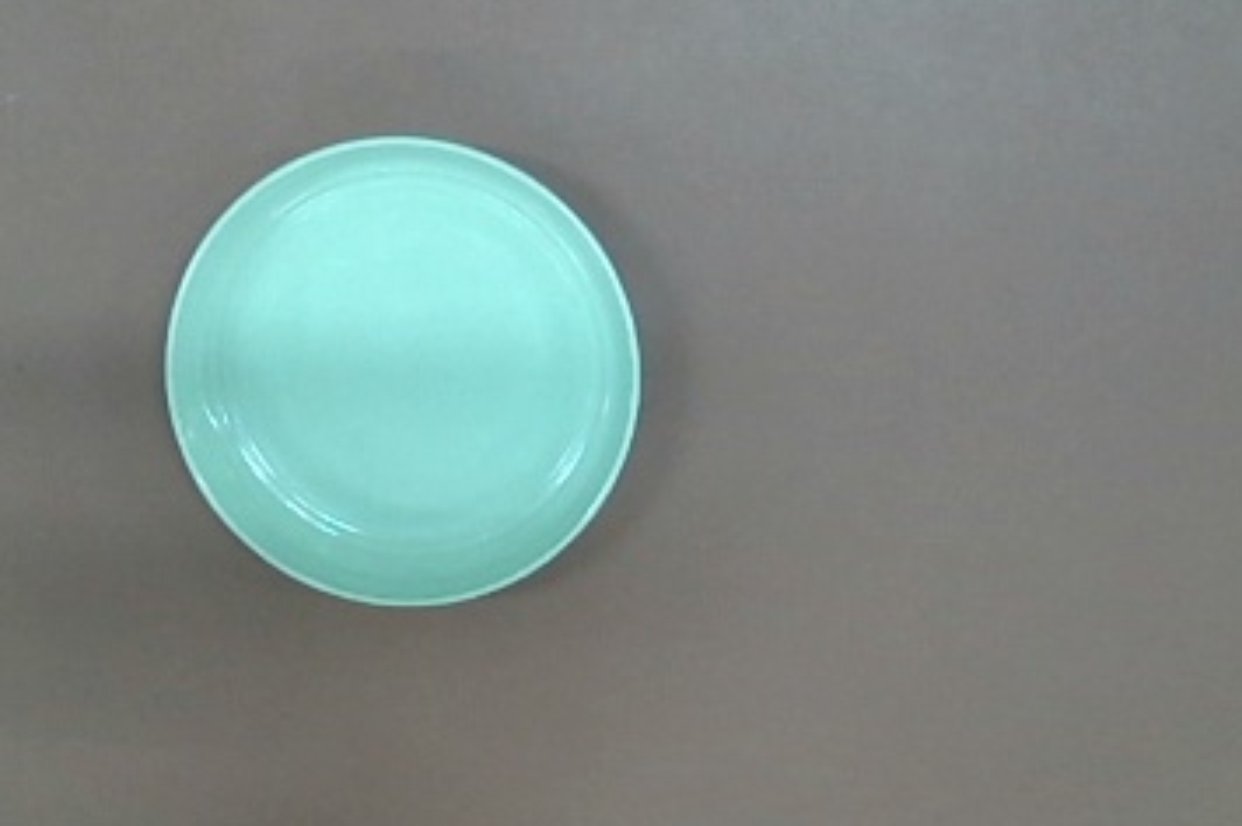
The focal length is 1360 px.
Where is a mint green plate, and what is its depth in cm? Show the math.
Location: (404, 362)
Opposite edges: (237, 203), (573, 540)
Span in pixels = √((573 - 237)² + (540 - 203)²) = 476 px
Actual span ≈ 19.8 cm
Distance = focal length × actual span / span in pixels = 1360 × 19.8 / 476 = 56.6 cm
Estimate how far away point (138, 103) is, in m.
0.571
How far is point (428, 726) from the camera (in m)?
0.617
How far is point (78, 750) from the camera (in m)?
0.623
